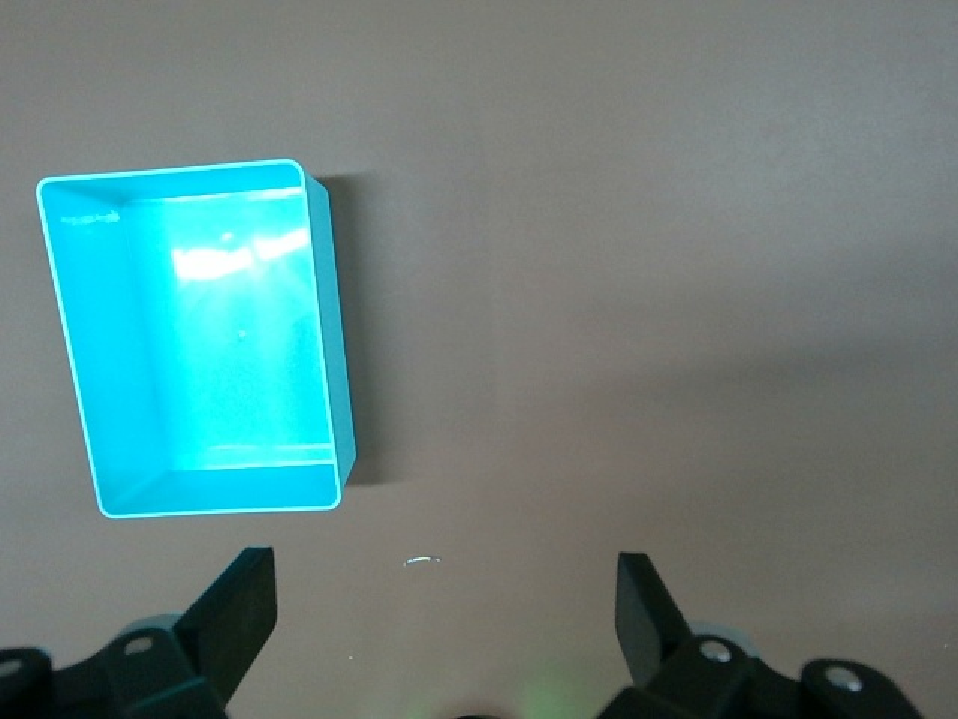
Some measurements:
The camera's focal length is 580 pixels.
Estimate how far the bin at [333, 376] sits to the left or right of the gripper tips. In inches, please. From here, 5.5 in left.
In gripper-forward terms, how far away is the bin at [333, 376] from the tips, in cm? That'd be 41.4 cm.
